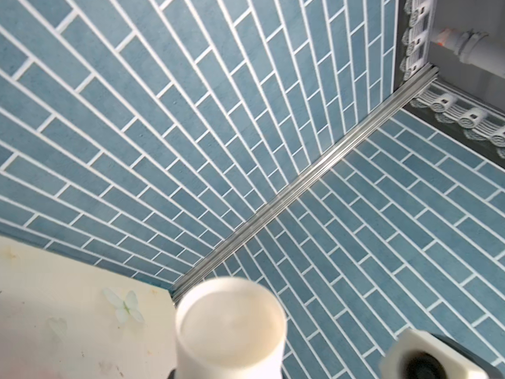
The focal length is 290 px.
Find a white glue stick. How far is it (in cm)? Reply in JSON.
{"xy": [230, 314], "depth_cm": 6.2}
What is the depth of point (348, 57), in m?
0.65
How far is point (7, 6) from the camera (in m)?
0.34
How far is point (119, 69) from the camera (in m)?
0.44
